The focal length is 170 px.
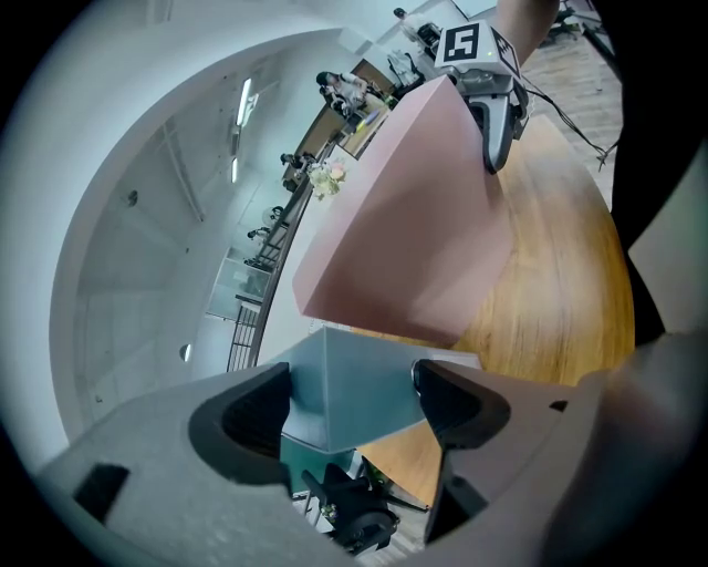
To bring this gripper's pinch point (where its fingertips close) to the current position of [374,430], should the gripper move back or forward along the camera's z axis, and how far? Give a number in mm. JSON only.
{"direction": "back", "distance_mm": 48}

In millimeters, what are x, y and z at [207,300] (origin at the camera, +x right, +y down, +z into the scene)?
(-4557, 594, 4219)

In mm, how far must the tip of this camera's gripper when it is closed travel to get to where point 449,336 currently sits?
239

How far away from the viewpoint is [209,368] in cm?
410.5

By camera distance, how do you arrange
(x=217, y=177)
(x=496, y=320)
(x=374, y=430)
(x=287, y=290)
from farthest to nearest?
(x=217, y=177)
(x=287, y=290)
(x=496, y=320)
(x=374, y=430)

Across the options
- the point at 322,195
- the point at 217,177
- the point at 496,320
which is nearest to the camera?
the point at 496,320

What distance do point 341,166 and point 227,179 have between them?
6.67 meters

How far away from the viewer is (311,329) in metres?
0.72

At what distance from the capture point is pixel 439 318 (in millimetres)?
231

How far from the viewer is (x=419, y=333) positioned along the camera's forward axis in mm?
229

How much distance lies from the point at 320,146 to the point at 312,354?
5.78m

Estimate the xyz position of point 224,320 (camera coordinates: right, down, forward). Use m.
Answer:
(-4.292, 1.294, 4.656)

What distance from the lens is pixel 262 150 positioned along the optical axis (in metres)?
4.37

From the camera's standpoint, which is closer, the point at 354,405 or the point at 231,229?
the point at 354,405

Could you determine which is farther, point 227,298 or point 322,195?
point 227,298

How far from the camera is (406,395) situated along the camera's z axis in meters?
0.08

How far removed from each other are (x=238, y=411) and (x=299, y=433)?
0.136 ft

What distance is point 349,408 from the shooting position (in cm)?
6.1

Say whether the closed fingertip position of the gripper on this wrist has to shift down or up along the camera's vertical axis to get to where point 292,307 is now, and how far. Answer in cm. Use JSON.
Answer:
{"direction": "down", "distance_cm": 6.9}

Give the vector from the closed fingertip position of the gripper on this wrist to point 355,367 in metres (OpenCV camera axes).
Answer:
(-0.007, -0.014, -0.038)

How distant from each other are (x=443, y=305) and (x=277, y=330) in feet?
2.35

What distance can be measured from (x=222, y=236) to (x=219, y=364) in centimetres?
426.6

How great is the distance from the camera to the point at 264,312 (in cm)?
70.5

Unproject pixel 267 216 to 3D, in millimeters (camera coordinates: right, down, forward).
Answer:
(-3002, -2277, 5225)

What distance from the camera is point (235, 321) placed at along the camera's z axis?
192.08 inches

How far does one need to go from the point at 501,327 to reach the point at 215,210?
22.179ft
